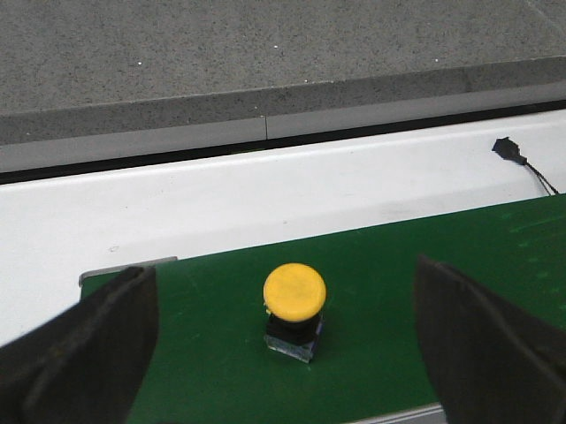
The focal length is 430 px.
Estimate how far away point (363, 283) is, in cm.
34.6
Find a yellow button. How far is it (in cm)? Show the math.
Location: (294, 287)
Opposite edges: (263, 292), (325, 292)
Size in the image = 325 - 263 = 62 px
Actual size ≈ 3.8 cm
Distance = focal length · actual size / size in the image = 430 · 3.8 / 62 = 26.4 cm
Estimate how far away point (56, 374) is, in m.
0.067
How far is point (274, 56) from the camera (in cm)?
50.8
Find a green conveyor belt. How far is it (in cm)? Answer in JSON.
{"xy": [213, 373], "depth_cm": 30.2}
